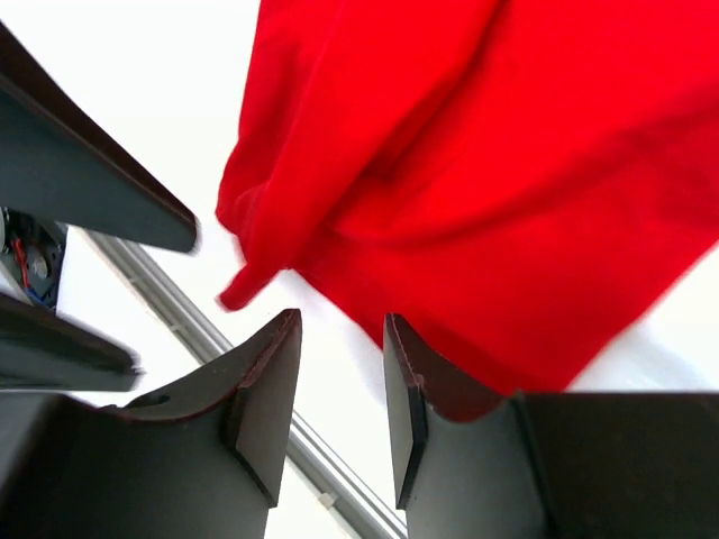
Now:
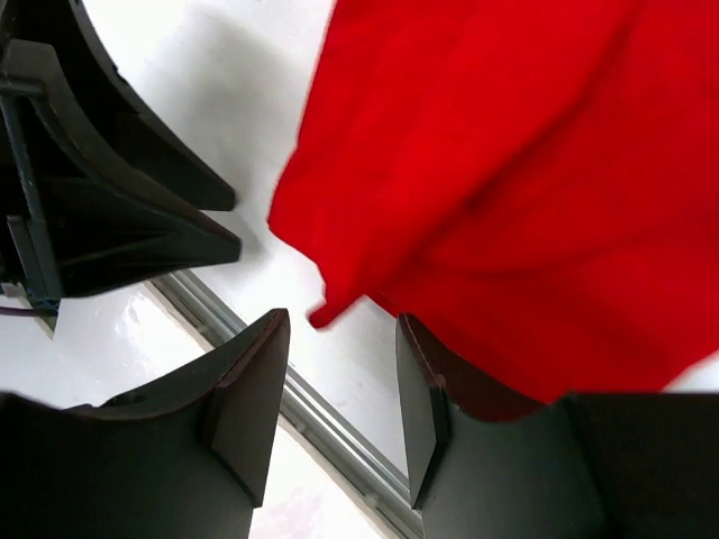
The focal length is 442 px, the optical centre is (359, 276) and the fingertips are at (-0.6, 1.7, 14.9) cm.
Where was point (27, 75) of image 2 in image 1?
out of view
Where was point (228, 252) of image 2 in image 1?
[186, 237]
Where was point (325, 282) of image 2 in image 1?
[247, 264]
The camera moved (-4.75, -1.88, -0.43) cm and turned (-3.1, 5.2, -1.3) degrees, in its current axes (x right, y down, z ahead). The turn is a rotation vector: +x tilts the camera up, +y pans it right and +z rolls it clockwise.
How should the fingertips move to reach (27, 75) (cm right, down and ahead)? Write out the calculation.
Same point in image 1: out of view, so can't triangulate
Estimated depth ≈ 13.6 cm
Right of the camera ≈ -10.4 cm
Down from the camera ≈ -6.3 cm
Offset = (right, down, depth) − fingertips = (-10.4, -6.3, 13.6) − (-0.6, 1.7, 14.9) = (-9.8, -8.0, -1.3) cm
Is that point where the fingertips would close? no
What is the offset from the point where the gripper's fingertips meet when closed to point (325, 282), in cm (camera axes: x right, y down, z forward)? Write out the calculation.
Same point in image 1: (247, 264)
Lens distortion: small
Corrected for the turn = (247, 264) rotated by (3.1, -5.2, 1.3) degrees = (203, 236)
Parallax in x = 203 − 325 = -122 px
Pixels from centre = 203 − 359 = -156 px
Depth = (focal length × move right − pixels from centre × move ahead) / parallax = (442 × (-4.75) − (-156) × (-0.43)) / (-122) = (-2099.5 − 67.08) / (-122) = -2166.58 / (-122) = 17.8 cm
Right of the camera = (x − centre x) × depth / focal length = (325 − 359) × 17.8 / 442 = -1.4 cm
Down from the camera = (y − centre y) × depth / focal length = (282 − 276) × 17.8 / 442 = 0.2 cm
Offset = (right, down, depth) − fingertips = (-1.4, 0.2, 17.8) − (-0.6, 1.7, 14.9) = (-0.8, -1.5, 2.9) cm
Is that point where the fingertips would close? no
